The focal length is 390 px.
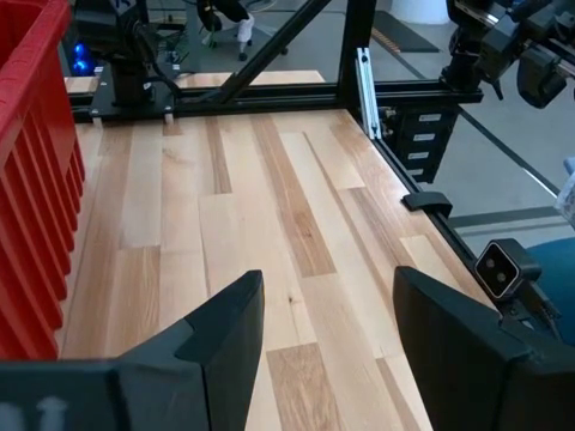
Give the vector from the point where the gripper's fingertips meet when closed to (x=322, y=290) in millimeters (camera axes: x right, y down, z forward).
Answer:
(23, 56, 284)

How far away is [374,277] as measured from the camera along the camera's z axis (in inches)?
16.18

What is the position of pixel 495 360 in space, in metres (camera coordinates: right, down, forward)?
(0.033, 0.023, 0.060)

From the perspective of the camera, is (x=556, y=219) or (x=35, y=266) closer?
(x=35, y=266)

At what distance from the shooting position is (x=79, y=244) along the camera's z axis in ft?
1.39

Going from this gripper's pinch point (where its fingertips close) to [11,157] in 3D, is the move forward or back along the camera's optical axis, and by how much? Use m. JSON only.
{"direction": "forward", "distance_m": 0.135}

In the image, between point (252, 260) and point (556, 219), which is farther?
point (556, 219)

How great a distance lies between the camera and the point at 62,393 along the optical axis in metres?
0.04

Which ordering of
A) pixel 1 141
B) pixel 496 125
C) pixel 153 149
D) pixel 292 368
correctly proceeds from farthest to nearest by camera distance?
pixel 496 125, pixel 153 149, pixel 292 368, pixel 1 141

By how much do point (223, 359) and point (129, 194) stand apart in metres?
0.47

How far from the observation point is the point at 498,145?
248.3cm

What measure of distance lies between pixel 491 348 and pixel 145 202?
0.47m

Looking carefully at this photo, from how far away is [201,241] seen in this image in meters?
0.44

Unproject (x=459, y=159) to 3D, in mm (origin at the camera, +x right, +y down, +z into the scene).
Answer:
(1050, -340, 2339)

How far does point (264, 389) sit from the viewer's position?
0.31m

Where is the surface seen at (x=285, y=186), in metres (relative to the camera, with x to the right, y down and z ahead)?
(-0.002, -0.039, 0.525)

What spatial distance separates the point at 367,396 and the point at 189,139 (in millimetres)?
450

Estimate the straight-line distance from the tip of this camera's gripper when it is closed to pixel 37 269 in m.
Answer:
0.26

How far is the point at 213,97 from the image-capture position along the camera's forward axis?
66.5 centimetres

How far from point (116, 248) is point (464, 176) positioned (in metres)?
2.17

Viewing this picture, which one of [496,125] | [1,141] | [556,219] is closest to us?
[1,141]

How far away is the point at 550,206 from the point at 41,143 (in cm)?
236.5

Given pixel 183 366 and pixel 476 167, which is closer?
pixel 183 366

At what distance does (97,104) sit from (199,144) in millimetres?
184

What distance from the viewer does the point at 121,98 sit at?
61.8cm

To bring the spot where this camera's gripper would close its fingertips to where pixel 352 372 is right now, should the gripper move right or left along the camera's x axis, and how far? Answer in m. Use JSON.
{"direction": "right", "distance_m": 0.043}

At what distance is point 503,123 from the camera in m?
2.72
